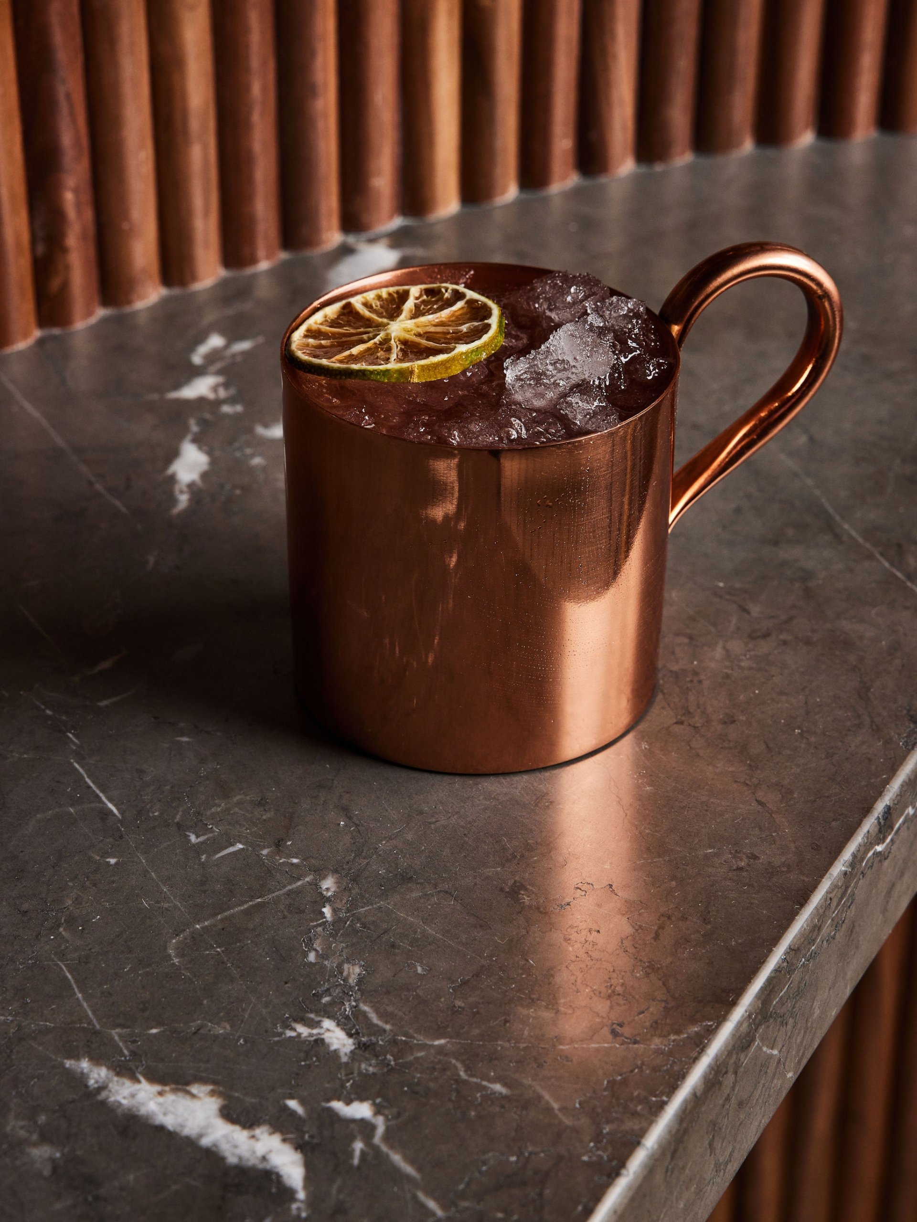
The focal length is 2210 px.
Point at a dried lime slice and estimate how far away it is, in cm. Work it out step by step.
Pixel: (399, 334)
Edges: (286, 346), (501, 321)
Apparent size = √((501 - 286)² + (346 - 321)²) = 216 px
True size ≈ 4.6 cm
Distance from the camera = focal length · true size / apparent size = 2210 · 4.6 / 216 = 47.1 cm
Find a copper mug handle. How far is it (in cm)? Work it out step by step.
Pixel: (786, 384)
Edges: (669, 528), (784, 247)
Apparent size = √((784 - 669)² + (528 - 247)²) = 304 px
True size ≈ 6.8 cm
Distance from the camera = focal length · true size / apparent size = 2210 · 6.8 / 304 = 49.4 cm
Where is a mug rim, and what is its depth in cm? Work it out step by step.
Pixel: (463, 267)
Edges: (291, 321), (676, 380)
Apparent size = √((676 - 291)² + (380 - 321)²) = 389 px
True size ≈ 8.7 cm
Distance from the camera = focal length · true size / apparent size = 2210 · 8.7 / 389 = 49.4 cm
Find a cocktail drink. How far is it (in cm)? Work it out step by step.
Pixel: (496, 499)
Edges: (355, 743), (736, 249)
Apparent size = √((736 - 355)² + (743 - 249)²) = 624 px
True size ≈ 13.1 cm
Distance from the camera = focal length · true size / apparent size = 2210 · 13.1 / 624 = 46.4 cm
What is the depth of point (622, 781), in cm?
48.7
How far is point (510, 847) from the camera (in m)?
0.469
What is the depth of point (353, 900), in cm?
45.6
